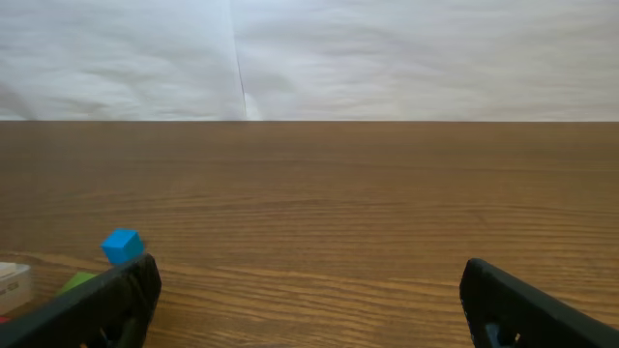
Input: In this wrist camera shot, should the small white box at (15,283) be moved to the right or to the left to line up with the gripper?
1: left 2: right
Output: 2
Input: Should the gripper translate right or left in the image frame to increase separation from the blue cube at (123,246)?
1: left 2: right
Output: 2
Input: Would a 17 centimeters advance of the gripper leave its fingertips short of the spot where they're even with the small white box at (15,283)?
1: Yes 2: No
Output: 2
